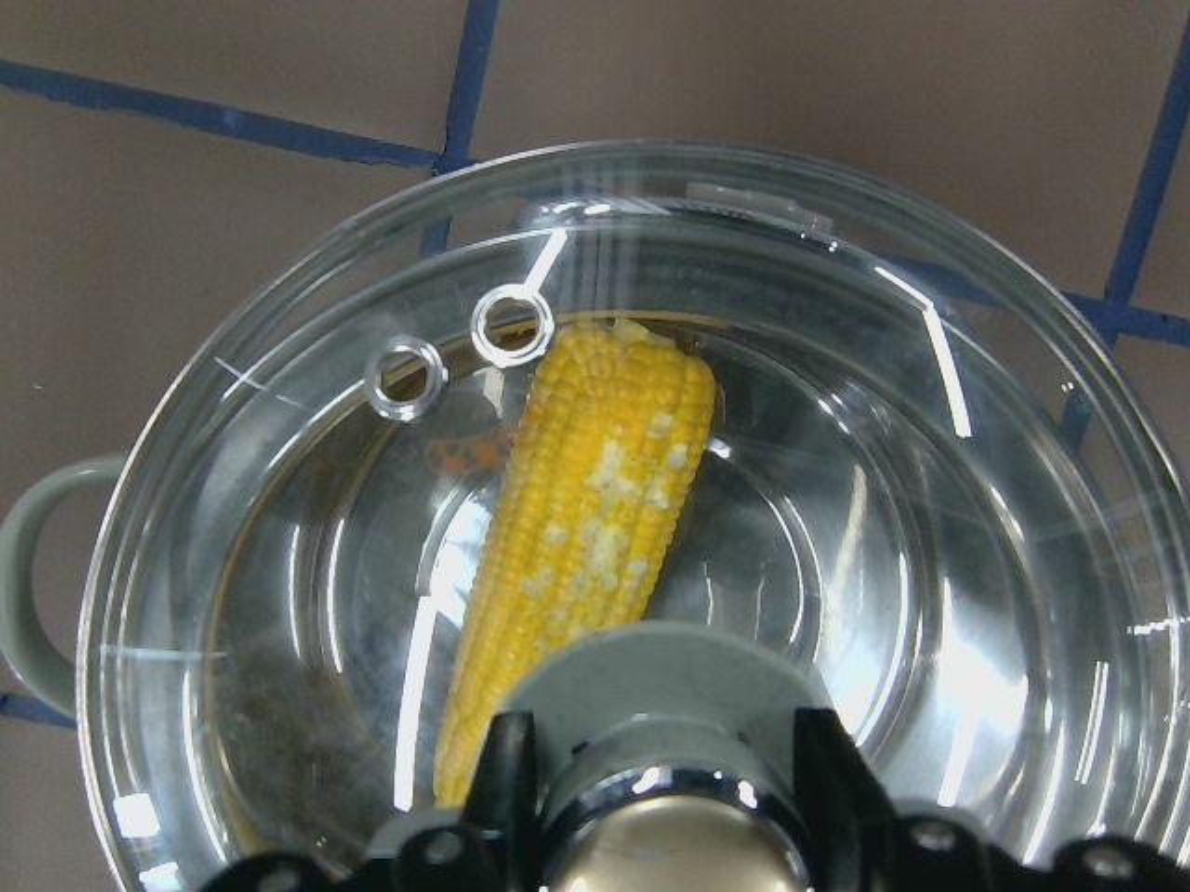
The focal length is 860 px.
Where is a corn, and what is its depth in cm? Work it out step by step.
Pixel: (614, 428)
Edges: (485, 546), (645, 599)
Size in the image = sqrt((645 - 485)^2 + (599 - 546)^2) = 169 px
True size ≈ 4.8 cm
Distance = focal length * true size / size in the image = 860 * 4.8 / 169 = 24.4 cm
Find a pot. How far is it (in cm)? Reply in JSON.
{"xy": [852, 474], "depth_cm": 27.1}
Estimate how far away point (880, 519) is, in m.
0.271
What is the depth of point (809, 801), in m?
0.140
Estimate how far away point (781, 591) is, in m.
0.291
